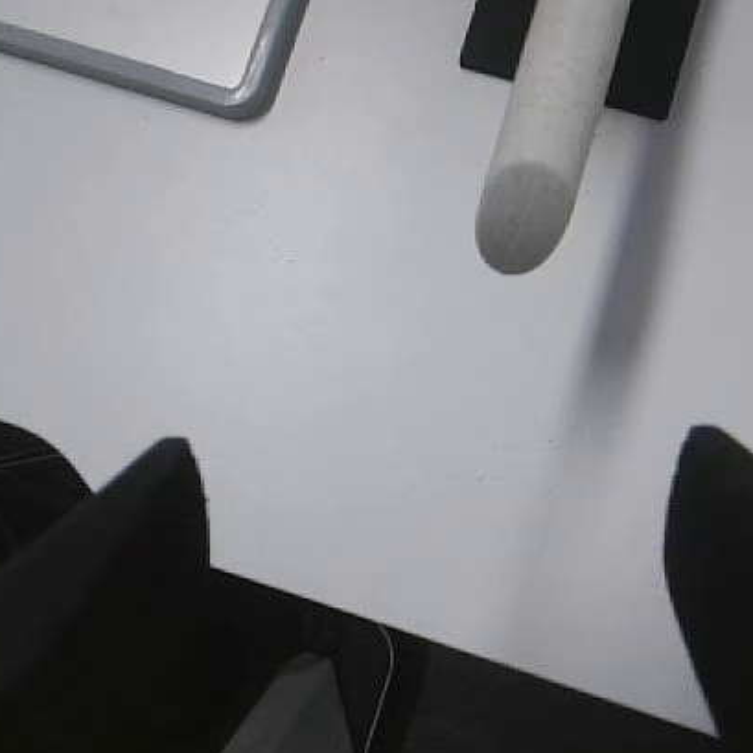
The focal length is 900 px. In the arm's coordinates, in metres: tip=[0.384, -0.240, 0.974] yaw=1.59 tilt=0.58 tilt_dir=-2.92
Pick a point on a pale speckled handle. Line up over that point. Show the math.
Pale speckled handle: pixel (579, 24)
Where the gripper would land: (501, 467)
Offset right in the picture ~ 0.022 m
Offset up in the picture ~ 0.089 m
Picture right, in the arm's axes = (cos(yaw), sin(yaw)) = (cos(1.59), sin(1.59)) = (-0.019, 1.000)
Picture up, in the arm's axes = (-sin(yaw), cos(yaw)) = (-1.000, -0.019)
Move = offset right * picture right + offset up * picture up = 0.022 * (-0.019, 1.000) + 0.089 * (-1.000, -0.019) = (-0.089, 0.020) m
Target = tip + move = (0.384, -0.240) + (-0.089, 0.020) = (0.295, -0.220) m
Distance to move = sqrt((-0.089)**2 + 0.020**2) = 0.091 m
Lined up before moving (within 0.02 m)? 0.091 >= 0.02, so no
